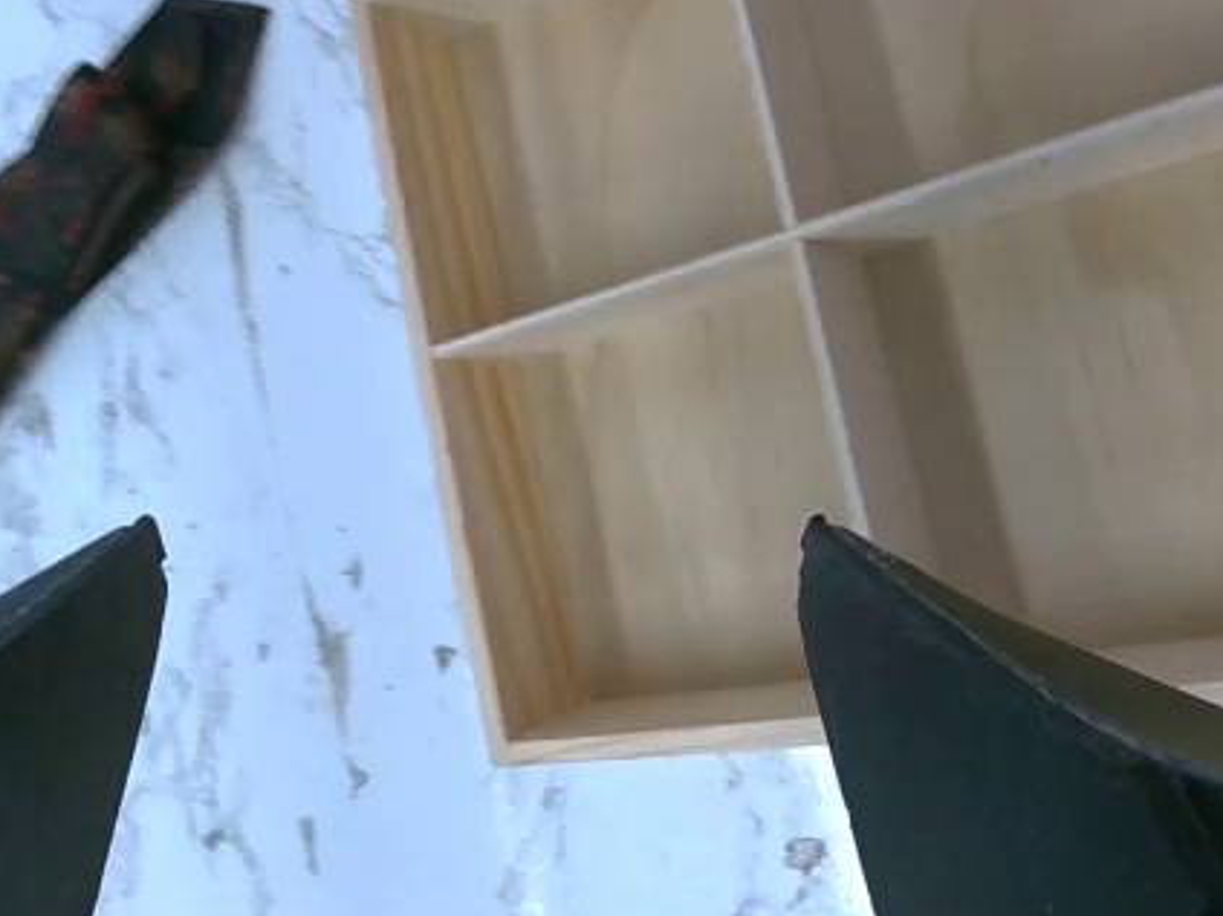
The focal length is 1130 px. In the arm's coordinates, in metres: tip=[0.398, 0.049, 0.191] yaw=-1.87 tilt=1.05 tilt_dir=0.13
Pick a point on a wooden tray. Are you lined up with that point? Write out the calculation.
Wooden tray: at (906, 151)
Where the gripper would land if lowered straight down: (875, 496)
Offset right in the picture ≈ 0.012 m
Offset up in the picture ≈ 0.087 m
Picture right, in the arm's axes = (cos(yaw), sin(yaw)) = (cos(-1.87), sin(-1.87)) = (-0.295, -0.956)
Picture up, in the arm's axes = (-sin(yaw), cos(yaw)) = (0.956, -0.295)
Move = offset right × picture right + offset up × picture up = 0.012 × (-0.295, -0.956) + 0.087 × (0.956, -0.295) = (0.080, -0.037) m
Target = tip + move = (0.398, 0.049) + (0.080, -0.037) = (0.478, 0.012) m
Length of the move = √(0.080² + (-0.037)²) = 0.088 m
Lined up (within 0.02 m)? 0.088 ≥ 0.02, so no
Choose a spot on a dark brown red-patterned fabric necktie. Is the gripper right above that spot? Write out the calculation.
Dark brown red-patterned fabric necktie: at (128, 137)
Where the gripper would land if lowered straight down: (875, 496)
Offset right in the picture ≈ -0.263 m
Offset up in the picture ≈ 0.129 m
Picture right, in the arm's axes = (cos(yaw), sin(yaw)) = (cos(-1.87), sin(-1.87)) = (-0.295, -0.956)
Picture up, in the arm's axes = (-sin(yaw), cos(yaw)) = (0.956, -0.295)
Move = offset right × picture right + offset up × picture up = -0.263 × (-0.295, -0.956) + 0.129 × (0.956, -0.295) = (0.201, 0.213) m
Target = tip + move = (0.398, 0.049) + (0.201, 0.213) = (0.599, 0.262) m
Length of the move = √(0.201² + 0.213²) = 0.293 m
Lined up (within 0.02 m)? 0.293 ≥ 0.02, so no
